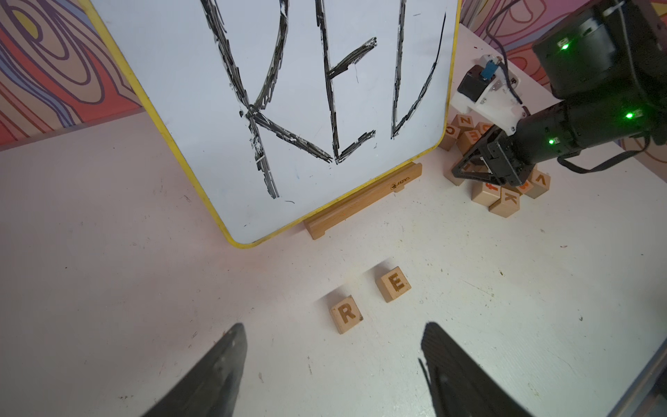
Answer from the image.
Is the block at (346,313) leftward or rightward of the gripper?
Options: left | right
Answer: right
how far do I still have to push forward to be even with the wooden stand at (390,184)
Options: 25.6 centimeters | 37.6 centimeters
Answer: 25.6 centimeters
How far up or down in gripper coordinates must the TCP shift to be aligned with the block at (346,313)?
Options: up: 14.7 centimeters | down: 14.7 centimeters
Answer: down: 14.7 centimeters
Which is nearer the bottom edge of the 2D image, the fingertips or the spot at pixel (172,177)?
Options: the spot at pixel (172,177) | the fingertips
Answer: the fingertips
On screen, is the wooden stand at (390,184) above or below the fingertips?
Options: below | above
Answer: above
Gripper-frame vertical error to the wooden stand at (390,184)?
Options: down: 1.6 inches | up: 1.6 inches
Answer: down: 1.6 inches
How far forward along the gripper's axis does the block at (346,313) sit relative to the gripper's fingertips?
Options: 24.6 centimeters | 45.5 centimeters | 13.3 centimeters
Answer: 13.3 centimeters
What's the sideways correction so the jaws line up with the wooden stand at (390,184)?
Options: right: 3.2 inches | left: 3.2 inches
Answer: right: 3.2 inches
